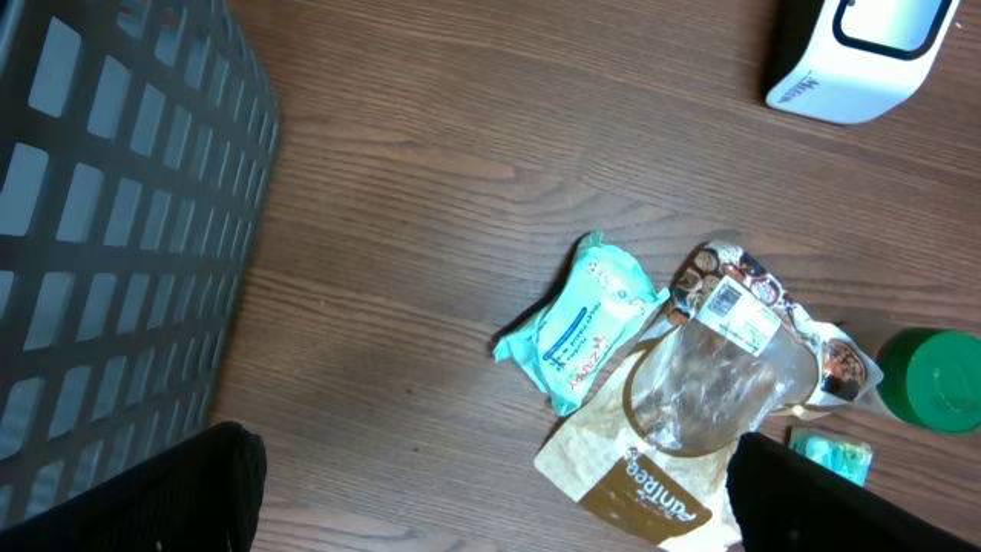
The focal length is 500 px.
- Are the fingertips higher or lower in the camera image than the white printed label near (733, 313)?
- Lower
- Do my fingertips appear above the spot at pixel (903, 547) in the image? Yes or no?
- Yes
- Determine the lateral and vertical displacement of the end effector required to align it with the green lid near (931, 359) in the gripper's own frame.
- Right 0.280m / down 0.113m
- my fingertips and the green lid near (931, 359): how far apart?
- 0.357m
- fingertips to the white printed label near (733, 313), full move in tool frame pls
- Right 0.172m / down 0.107m / forward 0.236m
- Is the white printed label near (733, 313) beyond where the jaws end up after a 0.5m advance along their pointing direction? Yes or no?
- No
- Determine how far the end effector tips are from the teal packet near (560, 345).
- 0.262m
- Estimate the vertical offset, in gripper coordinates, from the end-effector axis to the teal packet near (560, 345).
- Down 0.126m
